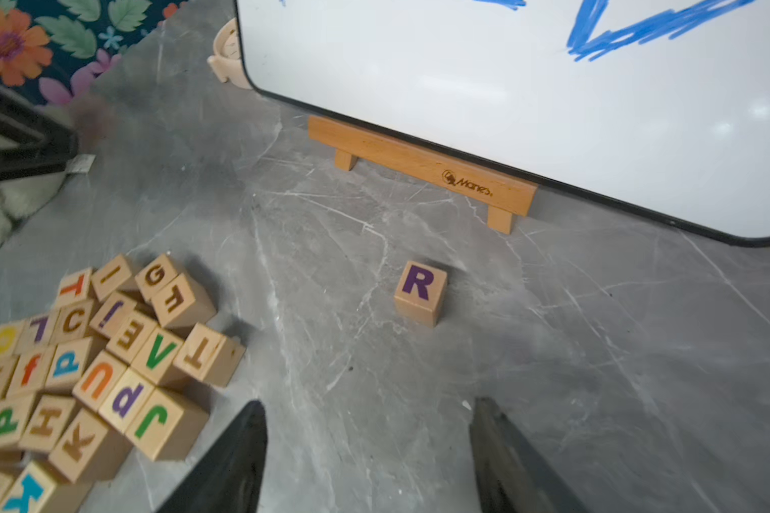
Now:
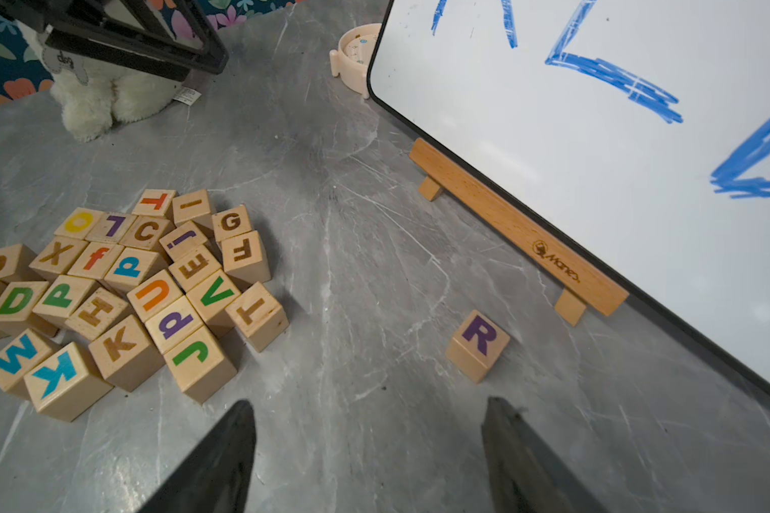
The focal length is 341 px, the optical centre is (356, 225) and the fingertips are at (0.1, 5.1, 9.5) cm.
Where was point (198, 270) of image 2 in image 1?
[136, 337]
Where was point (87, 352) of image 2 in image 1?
[49, 465]
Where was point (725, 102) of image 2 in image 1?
out of view
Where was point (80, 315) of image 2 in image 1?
[31, 432]
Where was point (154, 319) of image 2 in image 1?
[106, 404]
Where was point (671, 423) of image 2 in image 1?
[614, 286]
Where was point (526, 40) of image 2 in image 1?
out of view
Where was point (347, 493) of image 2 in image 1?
[342, 479]
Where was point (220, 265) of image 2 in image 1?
[156, 323]
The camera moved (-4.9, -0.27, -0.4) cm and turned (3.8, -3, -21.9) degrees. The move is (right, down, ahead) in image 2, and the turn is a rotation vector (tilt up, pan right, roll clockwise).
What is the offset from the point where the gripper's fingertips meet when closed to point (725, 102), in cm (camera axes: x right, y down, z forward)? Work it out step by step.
Match in image 1: out of view, so can't triangulate
Estimated depth: about 17.7 cm
Right of the camera: about 19.2 cm
Down from the camera: about -6.0 cm
Offset = (right, down, depth) - fingertips = (19.2, -6.0, 17.7) - (0.1, 5.1, 9.5) = (19.1, -11.1, 8.2) cm
Would closing now pinch that exact spot? no
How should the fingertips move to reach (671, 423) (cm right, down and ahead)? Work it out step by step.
Match in image 1: (614, 286)
Lens distortion: small
Without the rotation = (614, 286) rotated by (-3.8, 3, 21.9) degrees = (600, 414)
Shift in x = 600 - 671 = -71 px
Pixels from centre = 600 - 356 = 244 px
Depth = (focal length * move right - pixels from centre * move ahead) / shift = (341 * (-4.9) - 244 * (-0.4)) / (-71) = (-1670.9 - (-97.6)) / (-71) = -1573.3 / (-71) = 22.2 cm
Right of the camera: about 20.5 cm
Down from the camera: about 12.2 cm
Offset = (right, down, depth) - fingertips = (20.5, 12.2, 22.2) - (0.1, 5.1, 9.5) = (20.4, 7.1, 12.7) cm
Would closing now pinch that exact spot? no
